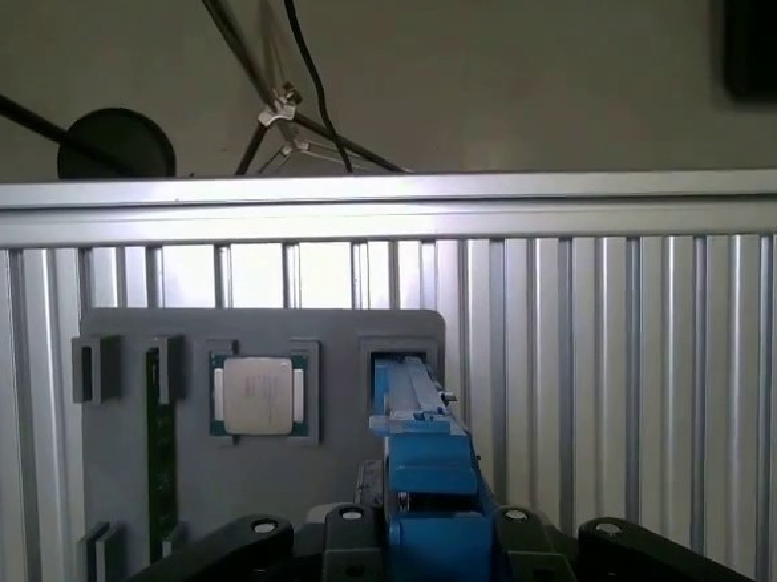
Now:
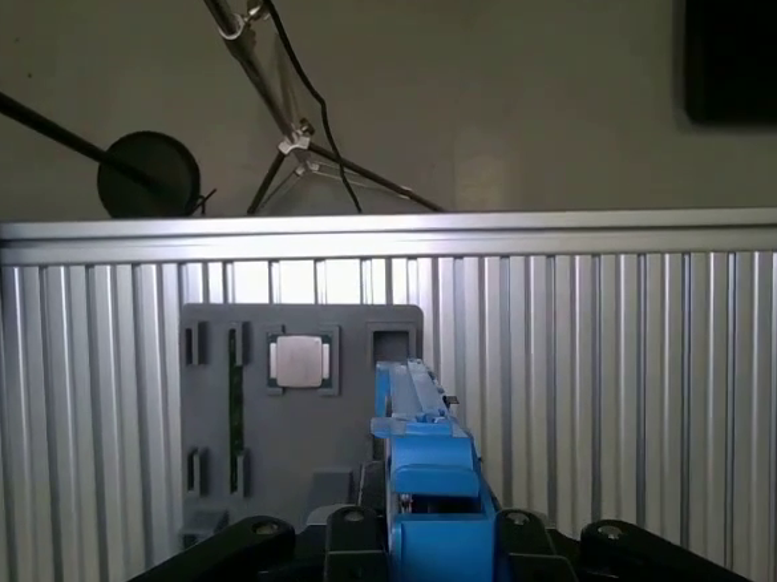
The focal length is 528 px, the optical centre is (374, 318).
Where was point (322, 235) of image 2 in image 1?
[293, 207]
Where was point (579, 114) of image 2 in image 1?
[604, 91]
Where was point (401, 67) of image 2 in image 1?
[403, 36]
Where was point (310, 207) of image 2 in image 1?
hidden
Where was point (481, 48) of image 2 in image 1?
[493, 15]
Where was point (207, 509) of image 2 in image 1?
out of view
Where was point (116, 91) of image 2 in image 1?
[79, 62]
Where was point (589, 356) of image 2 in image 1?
[685, 385]
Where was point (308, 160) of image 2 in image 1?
[296, 137]
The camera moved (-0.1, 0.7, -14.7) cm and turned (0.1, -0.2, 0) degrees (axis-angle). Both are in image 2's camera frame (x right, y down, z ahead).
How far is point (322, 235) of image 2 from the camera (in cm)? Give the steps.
Match in image 1: (293, 207)
Lens distortion: small
Corrected for the turn = (293, 207) rotated by (-0.1, 0.2, 0) degrees = (295, 208)
Disparity in x = 295 - 322 = -27 px
Pixels from centre = 295 - 374 = -79 px
Depth = (focal length * move right - pixels from centre * move ahead) / disparity = (528 * (-0.1) - (-79) * (-14.7)) / (-27) = (-52.8 - 1161.3) / (-27) = -1214.1 / (-27) = 45.0 cm
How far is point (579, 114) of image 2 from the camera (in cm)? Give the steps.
Match in image 1: (604, 91)
Lens distortion: small
Corrected for the turn = (604, 91) rotated by (-0.1, 0.2, 0) degrees = (606, 92)
Disparity in x = 606 - 579 = 27 px
Pixels from centre = 606 - 374 = 232 px
Depth = (focal length * move right - pixels from centre * move ahead) / disparity = (528 * (-0.1) - 232 * (-14.7)) / 27 = (-52.8 - (-3410.4)) / 27 = 3357.6 / 27 = 124.4 cm
